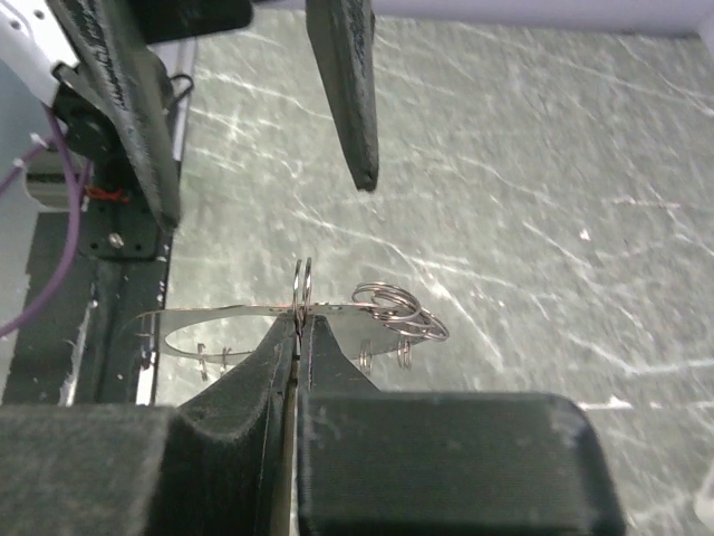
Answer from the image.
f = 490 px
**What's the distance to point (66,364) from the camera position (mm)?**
around 392 millimetres

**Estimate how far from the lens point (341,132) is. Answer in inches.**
around 5.2 inches

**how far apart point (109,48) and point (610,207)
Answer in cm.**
around 56.9 centimetres

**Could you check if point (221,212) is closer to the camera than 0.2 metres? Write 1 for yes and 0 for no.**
0

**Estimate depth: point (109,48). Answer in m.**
around 0.109 metres

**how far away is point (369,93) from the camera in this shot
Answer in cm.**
around 12.6 centimetres

